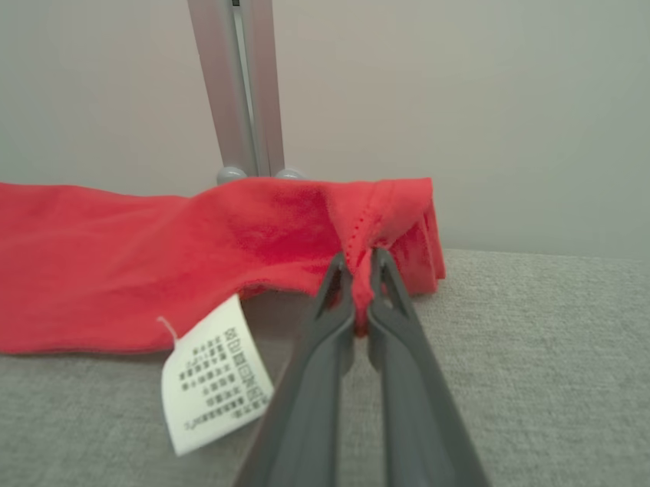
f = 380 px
So how far away from us is the silver metal post seen at 236,70 in this picture? Round it. Use a full sentence.

The silver metal post seen at 236,70 has a depth from the camera of 38 centimeters.

Estimate the real-world distance between the silver metal post seen at 236,70 and pixel 127,66. Round it. Use a full sentence.

Measured point to point, the silver metal post seen at 236,70 and pixel 127,66 are 11 centimeters apart.

Please tell me the depth of pixel 520,397 as seen from the camera. Round it. Tell me briefly.

Pixel 520,397 has a depth from the camera of 13 centimeters.

camera distance: pixel 202,172 less than pixel 127,66? Reply YES or NO.

NO

So how far is pixel 573,463 from pixel 598,133? Round it. Use a full sentence.

The actual distance between pixel 573,463 and pixel 598,133 is close to 38 centimeters.

For this image, determine the depth of pixel 620,375. Round it. Tell me briefly.

In camera coordinates, pixel 620,375 has a depth of 13 centimeters.

